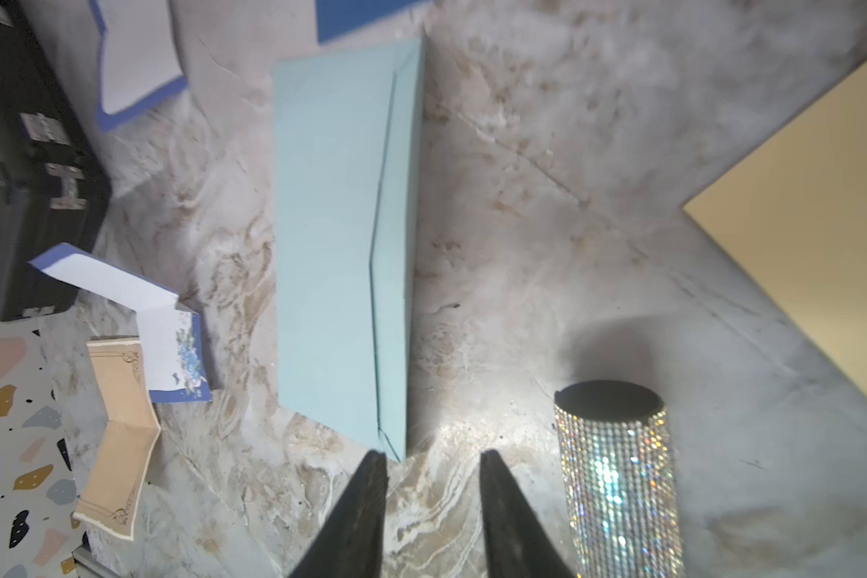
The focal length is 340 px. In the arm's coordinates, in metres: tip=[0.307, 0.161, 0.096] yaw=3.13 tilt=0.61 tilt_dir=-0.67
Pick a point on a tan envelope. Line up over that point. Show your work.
Tan envelope: pixel (812, 226)
Going straight down, the gripper lands at: (515, 371)
Gap right in the picture ≈ 0.097 m
Gap up in the picture ≈ 0.064 m
Picture right, in the arm's axes = (cos(yaw), sin(yaw)) = (cos(3.13), sin(3.13)) = (-1.000, 0.012)
Picture up, in the arm's axes = (-sin(yaw), cos(yaw)) = (-0.012, -1.000)
Move = gap right × picture right + gap up × picture up = 0.097 × (-1.000, 0.012) + 0.064 × (-0.012, -1.000) = (-0.098, -0.063) m
Target = tip + move = (0.307, 0.161) + (-0.098, -0.063) = (0.209, 0.098) m
Distance to move = √((-0.098)² + (-0.063)²) = 0.117 m
Already lined up (within 0.02 m)? 0.117 ≥ 0.02, so no
